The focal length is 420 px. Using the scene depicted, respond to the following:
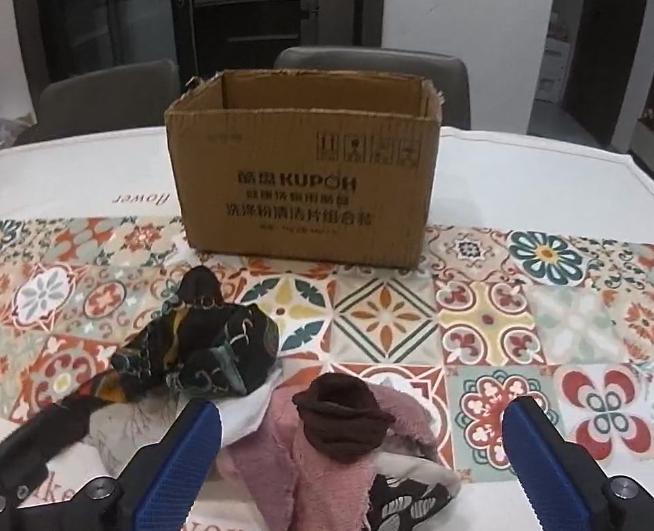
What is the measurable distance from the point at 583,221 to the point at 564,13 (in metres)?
3.515

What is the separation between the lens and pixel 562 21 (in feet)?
8.986

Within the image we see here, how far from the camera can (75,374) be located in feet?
1.001

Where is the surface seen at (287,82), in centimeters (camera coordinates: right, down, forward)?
(-4.7, -20.1, 43.0)

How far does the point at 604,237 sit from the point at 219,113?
0.457m

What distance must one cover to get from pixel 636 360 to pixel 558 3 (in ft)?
12.472

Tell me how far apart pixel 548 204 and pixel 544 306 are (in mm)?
201

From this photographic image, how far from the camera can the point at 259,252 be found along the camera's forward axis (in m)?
0.407

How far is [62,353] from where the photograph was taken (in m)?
0.322

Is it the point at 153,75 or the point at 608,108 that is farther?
the point at 608,108

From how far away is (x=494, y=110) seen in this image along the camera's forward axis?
140.5 cm

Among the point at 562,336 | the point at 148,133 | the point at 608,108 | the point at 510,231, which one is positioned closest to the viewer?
the point at 562,336

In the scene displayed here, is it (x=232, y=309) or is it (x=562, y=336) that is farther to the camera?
(x=562, y=336)

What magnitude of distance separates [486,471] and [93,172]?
26.22 inches

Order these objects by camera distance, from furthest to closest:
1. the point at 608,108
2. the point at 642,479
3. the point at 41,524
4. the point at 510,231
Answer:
the point at 608,108
the point at 510,231
the point at 642,479
the point at 41,524

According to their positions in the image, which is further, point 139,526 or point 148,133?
point 148,133

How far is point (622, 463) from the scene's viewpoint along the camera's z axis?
229 mm

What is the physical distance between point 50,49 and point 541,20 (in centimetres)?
203.7

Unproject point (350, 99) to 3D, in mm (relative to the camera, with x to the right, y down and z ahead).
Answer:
(23, -182, 431)

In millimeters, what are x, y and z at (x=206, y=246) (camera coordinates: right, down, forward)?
(-122, -19, 412)

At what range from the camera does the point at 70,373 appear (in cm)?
30.7

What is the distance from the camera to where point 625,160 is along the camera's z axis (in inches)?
24.60

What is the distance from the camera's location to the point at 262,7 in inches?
113.06
